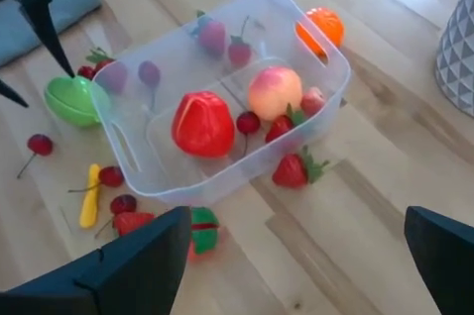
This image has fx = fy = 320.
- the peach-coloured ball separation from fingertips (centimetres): 22
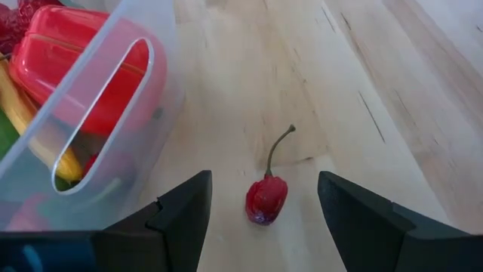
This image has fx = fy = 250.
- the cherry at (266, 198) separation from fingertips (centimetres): 1
